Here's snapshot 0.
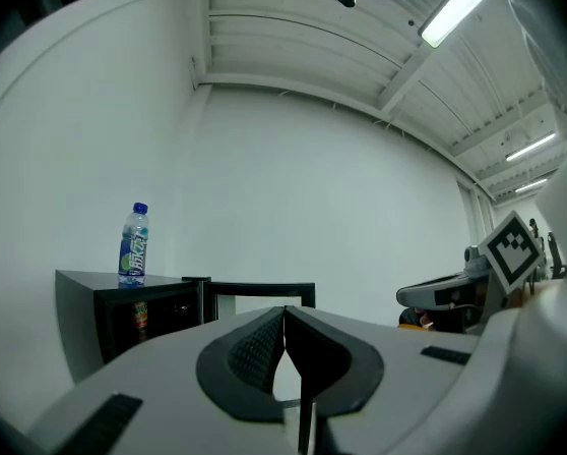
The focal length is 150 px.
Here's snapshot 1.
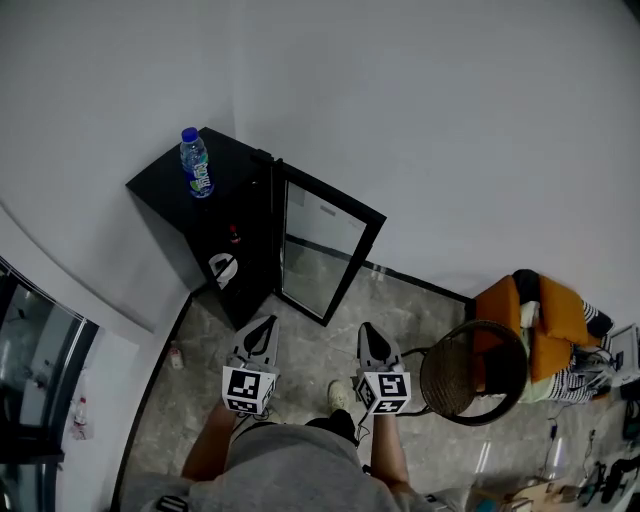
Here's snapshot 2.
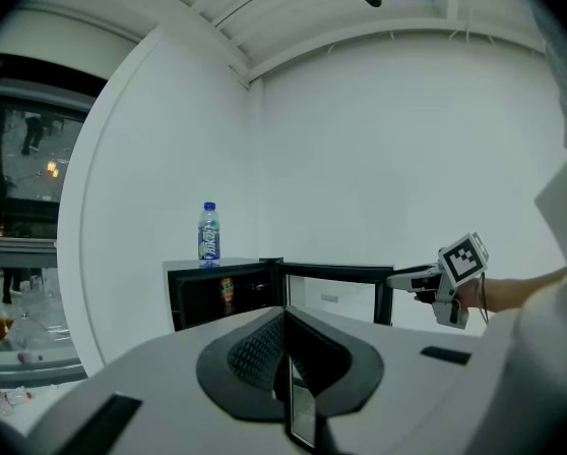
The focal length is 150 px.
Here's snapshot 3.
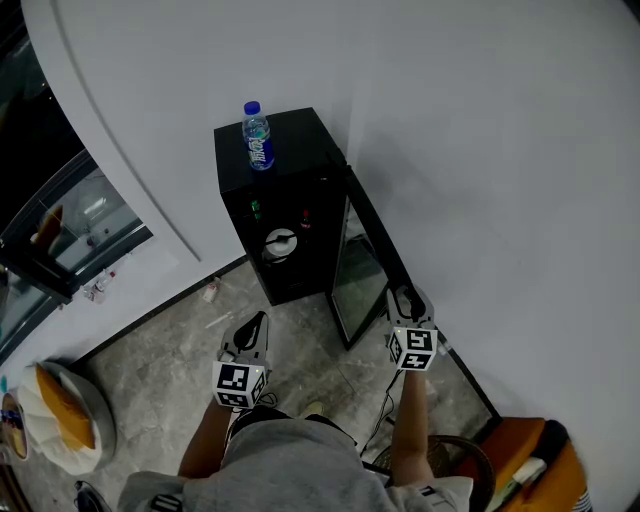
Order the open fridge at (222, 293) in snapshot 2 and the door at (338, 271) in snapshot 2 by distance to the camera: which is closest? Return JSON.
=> {"result": "door"}
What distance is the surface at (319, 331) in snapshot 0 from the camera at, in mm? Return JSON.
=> {"result_mm": 70}
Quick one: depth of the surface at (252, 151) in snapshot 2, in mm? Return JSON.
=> {"result_mm": 1088}
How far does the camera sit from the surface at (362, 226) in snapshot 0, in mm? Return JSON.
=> {"result_mm": 1108}
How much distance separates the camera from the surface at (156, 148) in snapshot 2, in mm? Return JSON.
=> {"result_mm": 571}
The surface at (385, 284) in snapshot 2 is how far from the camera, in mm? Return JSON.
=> {"result_mm": 294}
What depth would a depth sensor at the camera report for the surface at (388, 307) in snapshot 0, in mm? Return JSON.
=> {"result_mm": 1016}
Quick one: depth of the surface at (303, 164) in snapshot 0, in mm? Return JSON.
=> {"result_mm": 1120}
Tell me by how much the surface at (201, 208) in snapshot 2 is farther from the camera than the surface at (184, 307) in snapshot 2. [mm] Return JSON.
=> {"result_mm": 443}
